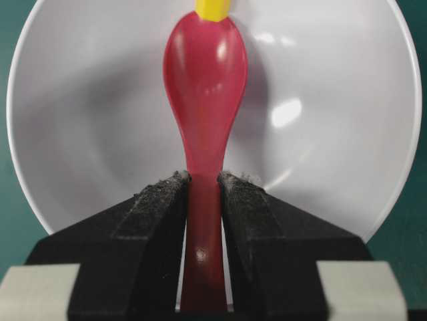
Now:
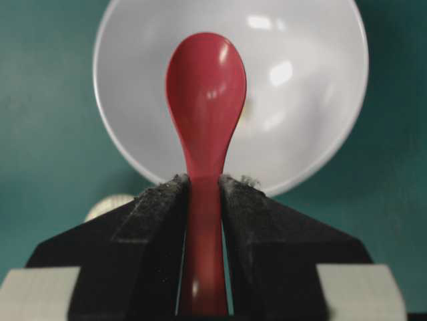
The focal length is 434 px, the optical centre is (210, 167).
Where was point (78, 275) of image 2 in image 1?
on the gripper
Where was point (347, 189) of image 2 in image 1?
hidden
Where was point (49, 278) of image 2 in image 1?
on the gripper
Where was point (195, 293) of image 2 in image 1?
moved
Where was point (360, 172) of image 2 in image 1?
[384, 258]
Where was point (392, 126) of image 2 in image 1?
out of view
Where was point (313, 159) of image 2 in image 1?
hidden
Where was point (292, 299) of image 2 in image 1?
on the gripper
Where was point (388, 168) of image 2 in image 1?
[422, 255]
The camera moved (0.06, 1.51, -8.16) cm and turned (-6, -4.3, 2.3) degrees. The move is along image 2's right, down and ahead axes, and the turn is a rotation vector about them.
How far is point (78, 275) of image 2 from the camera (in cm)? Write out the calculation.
Match in image 1: it moves with the camera, so can't triangulate
Estimated depth ≈ 7.6 cm
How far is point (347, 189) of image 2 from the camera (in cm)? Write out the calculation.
Match in image 1: hidden, so can't triangulate
Estimated depth ≈ 28.4 cm
